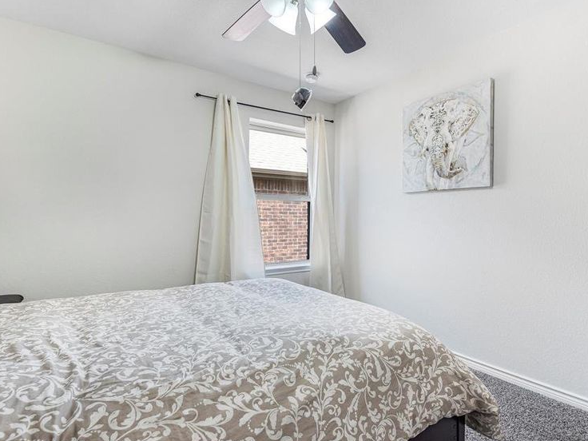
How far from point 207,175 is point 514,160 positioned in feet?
7.33

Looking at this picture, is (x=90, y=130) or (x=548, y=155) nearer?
(x=548, y=155)

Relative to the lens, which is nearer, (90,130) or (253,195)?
(90,130)

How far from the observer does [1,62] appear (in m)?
2.07

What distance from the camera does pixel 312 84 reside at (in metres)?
3.00

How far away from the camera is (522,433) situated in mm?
1537

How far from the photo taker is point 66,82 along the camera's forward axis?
2.23 metres

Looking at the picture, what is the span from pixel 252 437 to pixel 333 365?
0.32 meters

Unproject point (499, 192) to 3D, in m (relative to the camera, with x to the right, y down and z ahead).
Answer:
(1.37, -0.19, 2.13)

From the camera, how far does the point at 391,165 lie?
2.89 metres

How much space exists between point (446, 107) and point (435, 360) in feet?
6.36

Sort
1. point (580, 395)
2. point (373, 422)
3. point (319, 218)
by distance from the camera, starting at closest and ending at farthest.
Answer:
1. point (373, 422)
2. point (580, 395)
3. point (319, 218)

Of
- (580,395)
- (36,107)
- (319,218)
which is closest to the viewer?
(580,395)

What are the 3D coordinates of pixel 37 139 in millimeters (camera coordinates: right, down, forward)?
(-1631, -517, 2140)

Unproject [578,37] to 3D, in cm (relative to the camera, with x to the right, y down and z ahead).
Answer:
(161, -103, 180)

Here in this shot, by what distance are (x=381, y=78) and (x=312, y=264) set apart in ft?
5.97

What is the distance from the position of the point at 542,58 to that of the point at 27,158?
3244mm

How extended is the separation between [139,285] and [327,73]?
2.25 m

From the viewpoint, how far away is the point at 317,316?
4.28 ft

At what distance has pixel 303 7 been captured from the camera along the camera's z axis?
6.23 feet

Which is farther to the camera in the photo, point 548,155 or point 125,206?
point 125,206

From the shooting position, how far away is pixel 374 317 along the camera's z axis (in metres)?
1.30

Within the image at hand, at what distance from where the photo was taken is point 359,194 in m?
3.23
